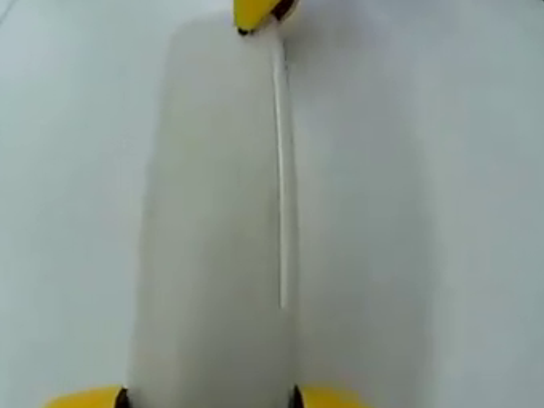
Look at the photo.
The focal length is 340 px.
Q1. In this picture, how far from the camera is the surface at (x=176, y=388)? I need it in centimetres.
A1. 9.3 cm.

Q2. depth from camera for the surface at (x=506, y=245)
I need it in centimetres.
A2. It's about 13.0 cm away.

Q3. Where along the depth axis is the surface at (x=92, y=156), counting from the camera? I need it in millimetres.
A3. Roughly 162 mm.

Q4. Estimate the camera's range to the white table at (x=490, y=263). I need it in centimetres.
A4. The depth is 12.8 cm.

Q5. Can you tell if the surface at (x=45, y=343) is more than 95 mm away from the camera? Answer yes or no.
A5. yes

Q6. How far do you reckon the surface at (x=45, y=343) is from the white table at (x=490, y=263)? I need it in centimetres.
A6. ~21.3 cm

